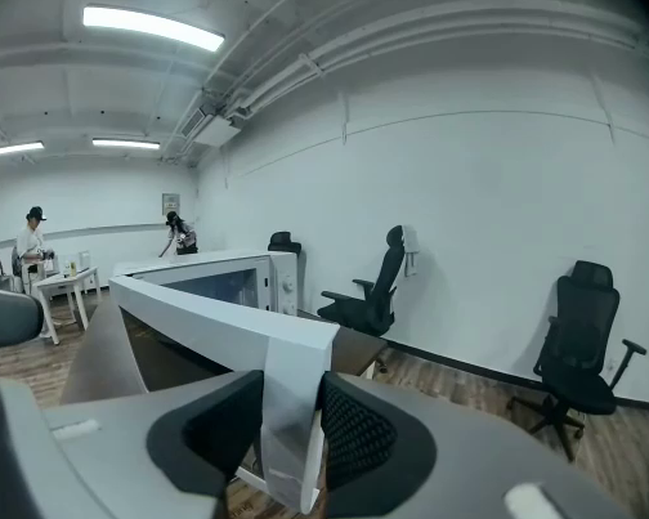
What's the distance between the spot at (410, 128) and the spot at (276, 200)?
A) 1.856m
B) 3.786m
A
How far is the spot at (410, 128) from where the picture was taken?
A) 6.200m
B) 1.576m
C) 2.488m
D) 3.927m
B
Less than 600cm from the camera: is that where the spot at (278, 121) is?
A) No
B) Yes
B
